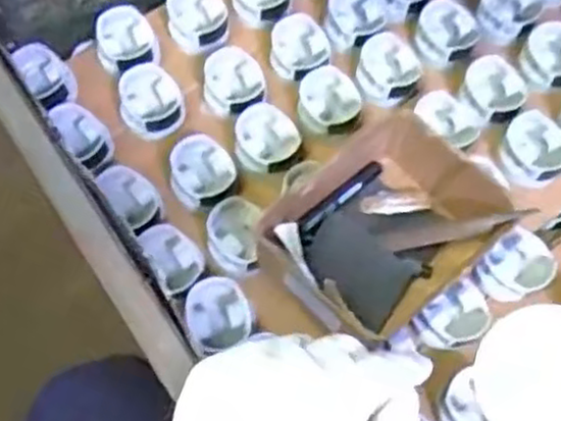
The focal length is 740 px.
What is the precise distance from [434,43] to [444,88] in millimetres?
56

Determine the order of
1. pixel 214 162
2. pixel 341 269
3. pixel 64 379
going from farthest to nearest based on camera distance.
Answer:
pixel 214 162, pixel 341 269, pixel 64 379

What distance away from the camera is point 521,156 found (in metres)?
0.84

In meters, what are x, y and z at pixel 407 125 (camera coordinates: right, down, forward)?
(0.129, -0.086, 0.756)

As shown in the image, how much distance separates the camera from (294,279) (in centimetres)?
70.6

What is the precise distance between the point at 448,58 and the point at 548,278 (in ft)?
0.96

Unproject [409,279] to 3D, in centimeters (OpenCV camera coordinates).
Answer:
(12.7, 6.8, 73.8)

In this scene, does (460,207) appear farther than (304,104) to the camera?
No

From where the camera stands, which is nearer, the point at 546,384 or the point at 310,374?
the point at 310,374

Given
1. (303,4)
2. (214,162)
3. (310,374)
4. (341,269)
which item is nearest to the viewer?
(310,374)

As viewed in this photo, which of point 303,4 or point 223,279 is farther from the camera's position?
point 303,4

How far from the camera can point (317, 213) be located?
2.525 feet

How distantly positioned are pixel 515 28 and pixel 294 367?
706mm

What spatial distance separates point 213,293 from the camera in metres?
0.78

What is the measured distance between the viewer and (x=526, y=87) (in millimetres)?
889

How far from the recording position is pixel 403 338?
29.45 inches

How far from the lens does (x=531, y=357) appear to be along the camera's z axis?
39.0cm

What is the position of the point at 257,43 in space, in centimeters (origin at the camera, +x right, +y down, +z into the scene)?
(-2.9, -20.8, 91.4)

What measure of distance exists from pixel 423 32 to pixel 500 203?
28.3 centimetres

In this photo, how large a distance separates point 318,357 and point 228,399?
0.149 feet

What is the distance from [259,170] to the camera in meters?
0.85

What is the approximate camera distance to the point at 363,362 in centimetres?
35.5

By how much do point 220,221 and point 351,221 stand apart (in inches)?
5.75
